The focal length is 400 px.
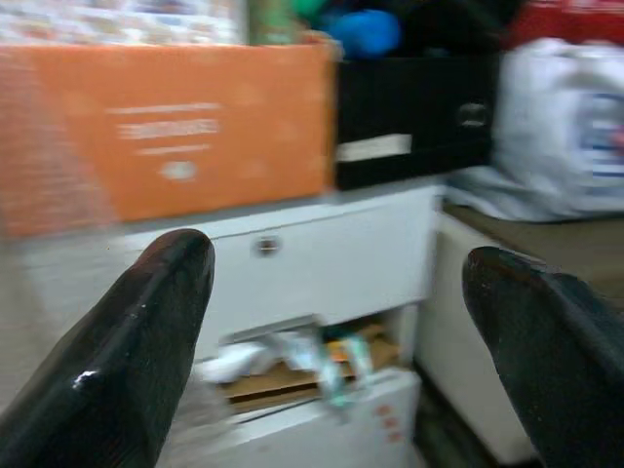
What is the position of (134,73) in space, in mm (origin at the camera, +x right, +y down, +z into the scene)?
(-136, -122, 297)

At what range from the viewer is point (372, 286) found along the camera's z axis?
1.612 ft

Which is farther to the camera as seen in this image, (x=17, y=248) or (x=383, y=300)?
(x=383, y=300)

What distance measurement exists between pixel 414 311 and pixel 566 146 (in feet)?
0.903

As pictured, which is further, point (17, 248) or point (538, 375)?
point (17, 248)

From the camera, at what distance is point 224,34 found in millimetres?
333

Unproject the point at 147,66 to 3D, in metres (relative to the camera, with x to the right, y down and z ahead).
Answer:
(-0.126, -0.128, 0.298)

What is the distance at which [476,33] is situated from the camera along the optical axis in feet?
1.196

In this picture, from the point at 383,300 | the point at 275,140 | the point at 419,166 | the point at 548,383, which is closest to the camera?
the point at 548,383

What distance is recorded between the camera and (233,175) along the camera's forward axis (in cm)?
36.0

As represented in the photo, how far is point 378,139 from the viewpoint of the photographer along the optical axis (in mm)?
391

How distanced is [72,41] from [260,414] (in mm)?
444

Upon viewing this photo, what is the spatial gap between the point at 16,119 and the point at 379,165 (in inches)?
12.03

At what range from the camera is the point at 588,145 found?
0.448 metres

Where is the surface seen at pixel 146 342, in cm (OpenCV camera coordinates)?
(-2.7, 1.7, 6.4)

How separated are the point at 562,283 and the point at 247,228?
0.345m

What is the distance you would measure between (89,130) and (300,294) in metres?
0.267

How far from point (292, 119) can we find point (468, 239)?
24.0 cm

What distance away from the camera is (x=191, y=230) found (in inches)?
3.80

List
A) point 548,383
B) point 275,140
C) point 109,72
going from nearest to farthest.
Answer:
point 548,383
point 109,72
point 275,140

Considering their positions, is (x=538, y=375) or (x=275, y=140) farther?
(x=275, y=140)

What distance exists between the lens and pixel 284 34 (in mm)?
332

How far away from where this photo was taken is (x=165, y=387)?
7.2 centimetres
